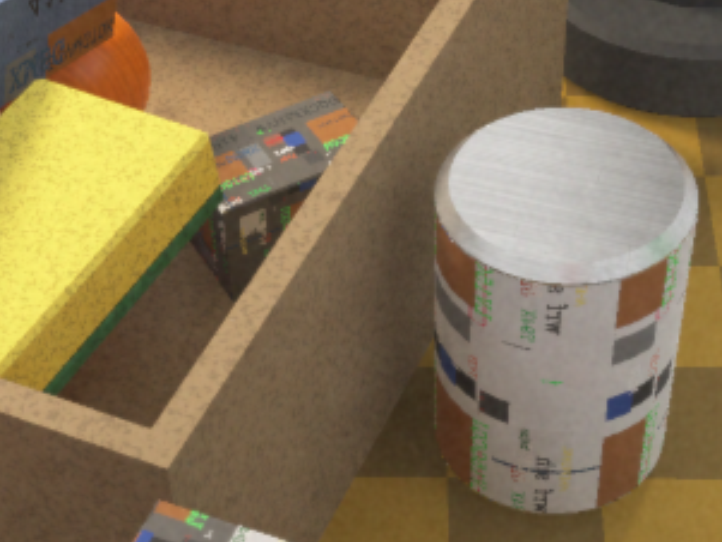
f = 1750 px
### The sponge at (x=34, y=238) is how far from the can at (x=557, y=305) (cm)? A rough figure will do. Tell me briefly.
Estimated: 16 cm.

### how about the can at (x=557, y=305), is it farther than 20 cm from the camera
Yes or no?
Yes

### Say how far the spot at (x=507, y=231) is from the spot at (x=219, y=269). [cm] A rough figure will do. Tell me briefly.
16 cm

### From this vantage point, how far off is the sponge at (x=34, y=238) (cm)? A rough figure will do. Tell me briefly.
52 cm or so.

### Check whether the distance from the camera to the spot at (x=8, y=193) exceeds 100 cm. Yes or no?
No

### Taking depth into account, what's the distance between the spot at (x=555, y=25) and the spot at (x=516, y=272) (cm)? A rough figure will do. Tell me briefly.
19 cm or so.

